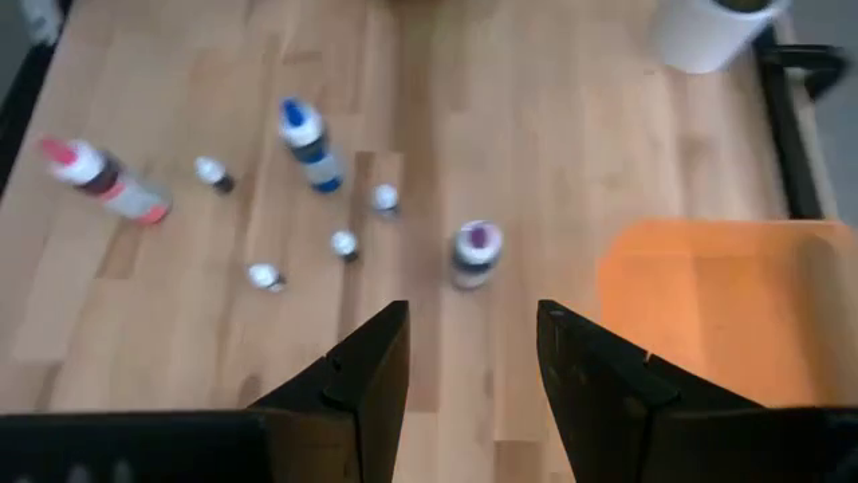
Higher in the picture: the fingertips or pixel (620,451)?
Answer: the fingertips
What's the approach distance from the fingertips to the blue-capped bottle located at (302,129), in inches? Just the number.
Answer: 9
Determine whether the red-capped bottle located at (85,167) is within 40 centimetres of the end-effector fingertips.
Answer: yes
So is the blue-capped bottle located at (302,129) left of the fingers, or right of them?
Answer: left
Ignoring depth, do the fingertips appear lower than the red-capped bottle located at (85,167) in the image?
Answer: yes
